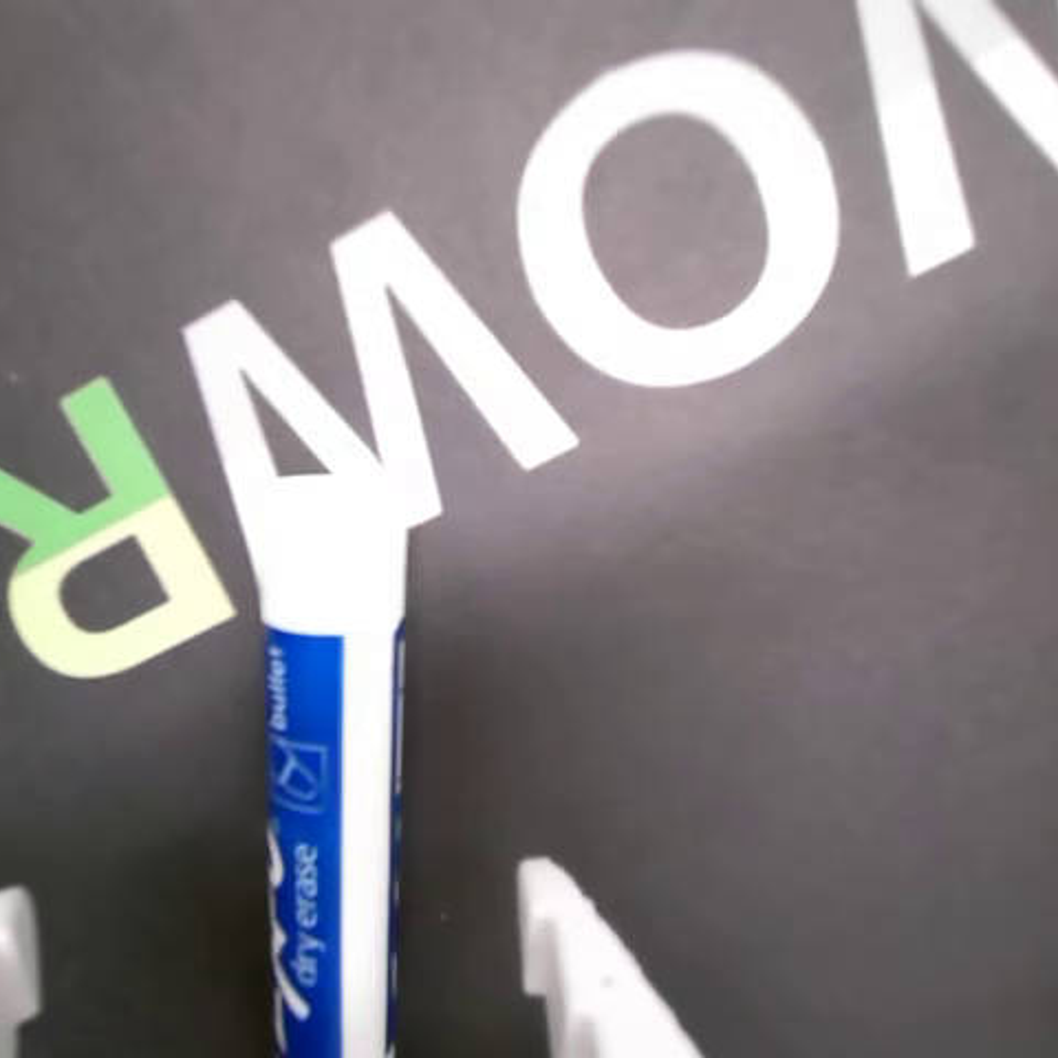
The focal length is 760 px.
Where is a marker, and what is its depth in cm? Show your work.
Position in the image: (331, 549)
Edges: (270, 767), (400, 767)
Span in the image = 400 − 270 = 130 px
Physical span ≈ 1.7 cm
Depth = focal length × physical span / span in the image = 760 × 1.7 / 130 = 9.9 cm
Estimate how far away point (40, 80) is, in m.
0.104
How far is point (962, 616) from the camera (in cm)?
10.2
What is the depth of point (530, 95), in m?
0.098
